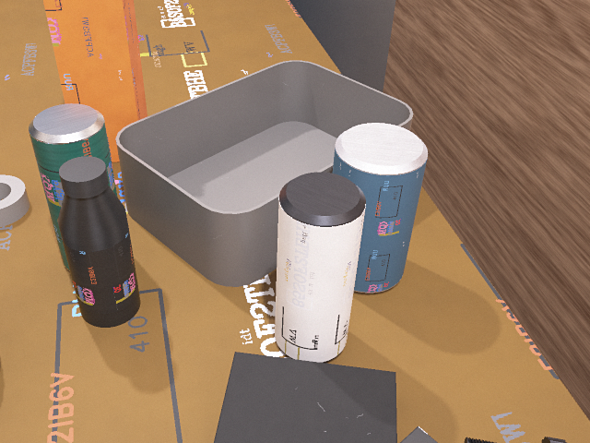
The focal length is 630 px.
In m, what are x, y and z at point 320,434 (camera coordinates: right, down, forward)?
(0.015, 0.129, 0.381)

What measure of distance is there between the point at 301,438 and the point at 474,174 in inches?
35.27

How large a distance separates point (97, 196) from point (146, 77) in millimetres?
423

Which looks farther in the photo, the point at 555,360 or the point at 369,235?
the point at 555,360

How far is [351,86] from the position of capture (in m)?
0.64

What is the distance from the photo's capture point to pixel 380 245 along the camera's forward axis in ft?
1.54

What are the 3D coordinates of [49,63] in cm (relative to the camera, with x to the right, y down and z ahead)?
(-32.4, -20.9, 81.0)

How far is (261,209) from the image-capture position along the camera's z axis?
18.43 inches

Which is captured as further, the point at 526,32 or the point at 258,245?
the point at 526,32

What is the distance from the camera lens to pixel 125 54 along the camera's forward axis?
0.56 metres

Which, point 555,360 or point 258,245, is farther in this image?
point 555,360

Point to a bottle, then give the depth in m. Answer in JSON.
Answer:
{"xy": [97, 244], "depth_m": 0.414}

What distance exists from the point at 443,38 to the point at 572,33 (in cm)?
37.1

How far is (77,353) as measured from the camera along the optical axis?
1.461 ft

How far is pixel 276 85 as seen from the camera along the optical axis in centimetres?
66.9

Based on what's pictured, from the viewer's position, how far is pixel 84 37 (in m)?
0.55

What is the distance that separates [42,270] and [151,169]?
4.95 inches

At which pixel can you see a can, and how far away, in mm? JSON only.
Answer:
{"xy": [316, 264], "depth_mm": 383}

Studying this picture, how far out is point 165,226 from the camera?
1.717ft
